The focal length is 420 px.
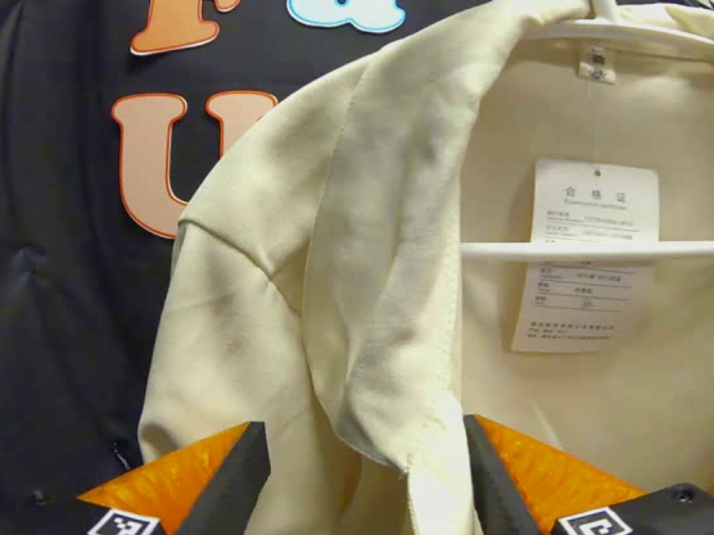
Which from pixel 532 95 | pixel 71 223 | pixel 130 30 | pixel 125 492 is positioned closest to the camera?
pixel 125 492

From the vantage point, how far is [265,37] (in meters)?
0.63

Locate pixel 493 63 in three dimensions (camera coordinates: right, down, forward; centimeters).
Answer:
(4.0, -6.8, 10.2)

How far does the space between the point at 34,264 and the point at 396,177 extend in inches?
34.57

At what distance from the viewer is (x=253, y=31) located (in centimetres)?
62.2

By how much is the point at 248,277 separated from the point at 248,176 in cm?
4.5

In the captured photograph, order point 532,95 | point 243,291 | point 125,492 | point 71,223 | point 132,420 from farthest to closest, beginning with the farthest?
point 132,420 → point 71,223 → point 243,291 → point 532,95 → point 125,492

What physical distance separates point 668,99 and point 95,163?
0.87 metres

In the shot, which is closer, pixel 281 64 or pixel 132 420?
pixel 281 64

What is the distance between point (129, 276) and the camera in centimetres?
73.5

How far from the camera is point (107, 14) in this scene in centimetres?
58.7

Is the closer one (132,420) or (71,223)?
(71,223)

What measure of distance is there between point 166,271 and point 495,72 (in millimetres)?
751

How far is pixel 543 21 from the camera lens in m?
0.10

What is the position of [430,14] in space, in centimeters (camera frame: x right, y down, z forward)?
(14.3, -55.1, 64.3)

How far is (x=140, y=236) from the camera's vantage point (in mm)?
713

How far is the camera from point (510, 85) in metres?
0.12

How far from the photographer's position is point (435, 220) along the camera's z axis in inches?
4.31

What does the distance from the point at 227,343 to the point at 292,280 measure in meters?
0.04

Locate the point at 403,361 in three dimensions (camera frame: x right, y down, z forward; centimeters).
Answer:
(1.3, 2.9, 11.0)

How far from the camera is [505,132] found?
12.7 centimetres

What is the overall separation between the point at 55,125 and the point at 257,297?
2.733 feet

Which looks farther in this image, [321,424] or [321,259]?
[321,424]
